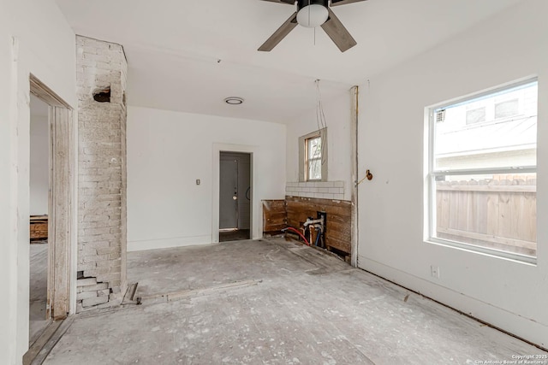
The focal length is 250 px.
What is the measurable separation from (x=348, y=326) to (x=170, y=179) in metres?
4.00

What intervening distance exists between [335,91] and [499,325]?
3.39 metres

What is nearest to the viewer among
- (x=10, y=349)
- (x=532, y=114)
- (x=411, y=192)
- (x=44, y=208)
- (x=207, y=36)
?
(x=10, y=349)

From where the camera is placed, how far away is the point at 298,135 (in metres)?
5.49

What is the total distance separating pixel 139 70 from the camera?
3205 mm

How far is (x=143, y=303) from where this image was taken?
8.43 feet

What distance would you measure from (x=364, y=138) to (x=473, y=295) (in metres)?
2.22

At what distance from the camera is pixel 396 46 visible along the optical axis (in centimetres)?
265

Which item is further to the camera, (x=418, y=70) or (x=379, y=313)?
(x=418, y=70)

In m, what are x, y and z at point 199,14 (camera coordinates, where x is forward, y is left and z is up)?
(2.17, 0.64, 1.45)

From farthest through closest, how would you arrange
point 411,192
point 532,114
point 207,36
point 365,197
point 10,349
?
point 365,197 → point 411,192 → point 207,36 → point 532,114 → point 10,349

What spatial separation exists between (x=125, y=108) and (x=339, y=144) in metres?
3.15

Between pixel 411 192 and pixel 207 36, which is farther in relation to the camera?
pixel 411 192

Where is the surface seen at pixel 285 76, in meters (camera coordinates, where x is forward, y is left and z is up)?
(3.44, -0.16, 1.45)

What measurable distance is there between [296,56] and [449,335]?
3062 mm

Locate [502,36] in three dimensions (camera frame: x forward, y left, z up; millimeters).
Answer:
(2121, -1930, 1238)

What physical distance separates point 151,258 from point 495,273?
4398 millimetres

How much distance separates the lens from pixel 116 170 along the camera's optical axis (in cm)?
254

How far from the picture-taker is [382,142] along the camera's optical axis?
10.9ft

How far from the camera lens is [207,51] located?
276 centimetres

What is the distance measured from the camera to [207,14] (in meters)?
2.17

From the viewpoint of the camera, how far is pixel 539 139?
6.26ft

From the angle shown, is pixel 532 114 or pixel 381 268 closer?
pixel 532 114
